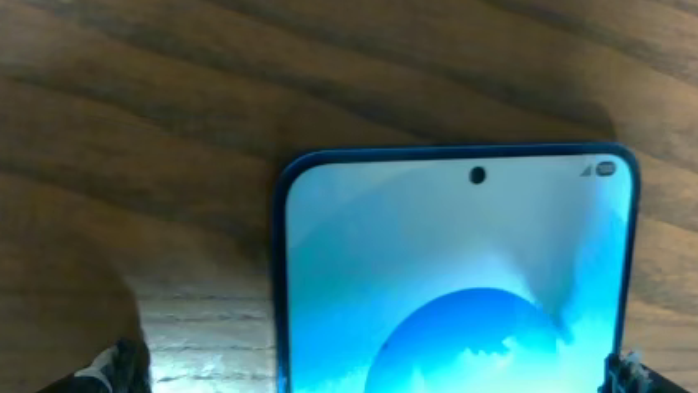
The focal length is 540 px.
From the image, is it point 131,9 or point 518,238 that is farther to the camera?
point 518,238

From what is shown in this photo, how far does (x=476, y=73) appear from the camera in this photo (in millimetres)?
104

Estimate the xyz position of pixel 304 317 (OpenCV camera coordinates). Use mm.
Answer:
(-8, 23, 100)

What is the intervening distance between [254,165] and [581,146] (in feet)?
0.221

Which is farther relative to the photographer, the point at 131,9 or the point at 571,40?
the point at 571,40

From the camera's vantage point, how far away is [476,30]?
102 millimetres

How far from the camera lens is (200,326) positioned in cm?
10.0

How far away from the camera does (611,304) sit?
11.5cm

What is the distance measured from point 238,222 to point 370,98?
0.033 metres

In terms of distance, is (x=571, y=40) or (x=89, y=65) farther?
(x=571, y=40)

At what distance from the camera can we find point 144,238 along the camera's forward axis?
0.094 meters

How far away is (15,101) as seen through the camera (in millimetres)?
85

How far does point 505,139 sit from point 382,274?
3.8cm

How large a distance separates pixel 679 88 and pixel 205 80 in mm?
102

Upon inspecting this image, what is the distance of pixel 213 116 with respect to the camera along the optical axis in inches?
3.66

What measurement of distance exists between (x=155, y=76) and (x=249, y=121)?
0.017 metres

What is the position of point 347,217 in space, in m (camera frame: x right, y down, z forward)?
(0.000, 0.004, 0.098)

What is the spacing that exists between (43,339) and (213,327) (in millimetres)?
28

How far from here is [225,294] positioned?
0.100 meters

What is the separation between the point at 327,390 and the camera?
0.104 metres

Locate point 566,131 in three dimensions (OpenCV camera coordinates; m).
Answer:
(0.046, -0.014, 0.112)
